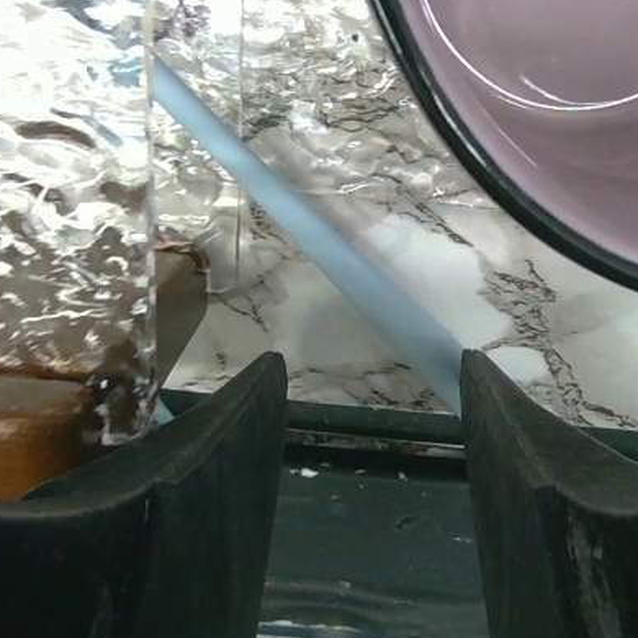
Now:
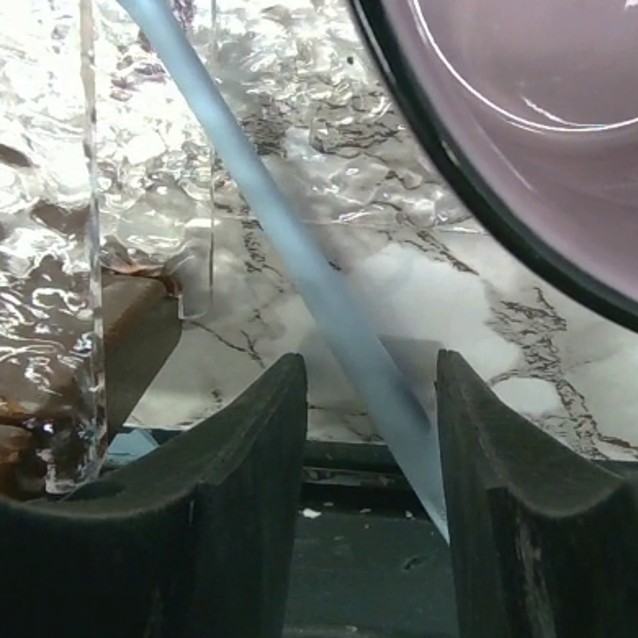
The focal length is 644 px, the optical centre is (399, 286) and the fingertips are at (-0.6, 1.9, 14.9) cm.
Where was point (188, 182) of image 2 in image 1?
[217, 163]
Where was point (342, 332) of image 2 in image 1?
[346, 299]
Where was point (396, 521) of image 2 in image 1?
[390, 482]
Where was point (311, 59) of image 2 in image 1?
[318, 36]
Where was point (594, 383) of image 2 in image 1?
[581, 353]
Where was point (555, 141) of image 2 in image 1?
[550, 119]
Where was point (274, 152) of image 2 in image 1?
[280, 124]
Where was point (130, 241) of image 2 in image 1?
[161, 219]
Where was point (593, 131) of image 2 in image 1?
[585, 110]
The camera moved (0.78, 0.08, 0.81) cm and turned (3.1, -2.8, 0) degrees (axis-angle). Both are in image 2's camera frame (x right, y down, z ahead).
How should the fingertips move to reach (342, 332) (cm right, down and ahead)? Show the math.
In image 1: (346, 299)
Lens distortion: small
Corrected for the turn = (346, 299) rotated by (-3.1, 2.8, 0) degrees = (377, 334)
Shift in x = 377 - 342 = 35 px
Pixels from centre = 377 - 399 = -22 px
Depth = (focal length * move right - pixels from centre * move ahead) / shift = (644 * 0.78 - (-22) * 0.81) / 35 = (502.32 - (-17.82)) / 35 = 520.14 / 35 = 14.9 cm
Right of the camera = (x - centre x) * depth / focal length = (342 - 399) * 14.9 / 644 = -1.3 cm
Down from the camera = (y - centre y) * depth / focal length = (332 - 286) * 14.9 / 644 = 1.1 cm
From the fingertips = (right, down, depth) - fingertips = (-1.3, 1.1, 14.9) - (-0.6, 1.9, 14.9) = (-0.7, -0.8, 0.0) cm
Between the fingers? maybe
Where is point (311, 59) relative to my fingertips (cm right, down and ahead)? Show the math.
In image 1: (318, 36)
Lens distortion: small
Corrected for the turn = (318, 36) rotated by (-3.1, 2.8, 0) degrees = (351, 76)
Shift in x = 351 - 311 = 40 px
Pixels from centre = 351 - 399 = -48 px
Depth = (focal length * move right - pixels from centre * move ahead) / shift = (644 * 0.78 - (-48) * 0.81) / 40 = (502.32 - (-38.88)) / 40 = 541.2 / 40 = 13.5 cm
Right of the camera = (x - centre x) * depth / focal length = (311 - 399) * 13.5 / 644 = -1.8 cm
Down from the camera = (y - centre y) * depth / focal length = (59 - 286) * 13.5 / 644 = -4.8 cm
From the fingertips = (right, down, depth) - fingertips = (-1.8, -4.8, 13.5) - (-0.6, 1.9, 14.9) = (-1.2, -6.7, -1.4) cm
Between the fingers? no
